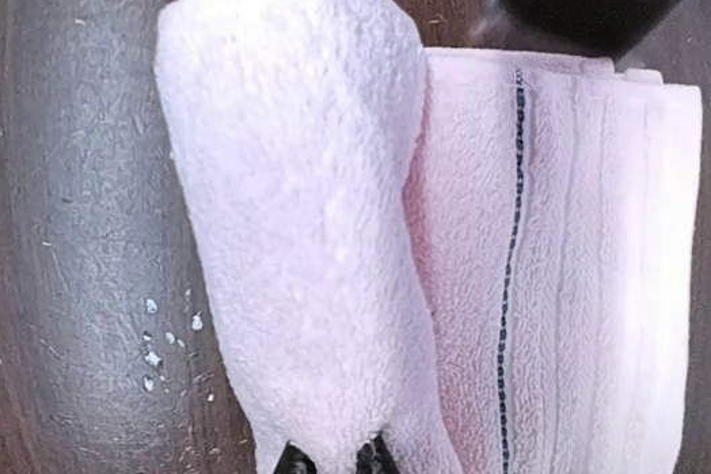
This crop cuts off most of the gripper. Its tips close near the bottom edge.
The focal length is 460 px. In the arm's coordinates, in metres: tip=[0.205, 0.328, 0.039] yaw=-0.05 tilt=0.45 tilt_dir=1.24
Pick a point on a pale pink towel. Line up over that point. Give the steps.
Pale pink towel: pixel (532, 253)
Spot straight below the gripper: (336, 457)
Offset right in the picture ~ 0.062 m
Offset up in the picture ~ 0.041 m
Picture right, in the arm's axes = (cos(yaw), sin(yaw)) = (cos(-0.05), sin(-0.05)) = (0.999, -0.050)
Picture up, in the arm's axes = (-sin(yaw), cos(yaw)) = (0.050, 0.999)
Move = offset right * picture right + offset up * picture up = 0.062 * (0.999, -0.050) + 0.041 * (0.050, 0.999) = (0.064, 0.038) m
Goal = tip + move = (0.205, 0.328) + (0.064, 0.038) = (0.269, 0.366) m
Length of the move = sqrt(0.064**2 + 0.038**2) = 0.074 m
Lined up to begin with (within 0.02 m)? 0.074 >= 0.02, so no
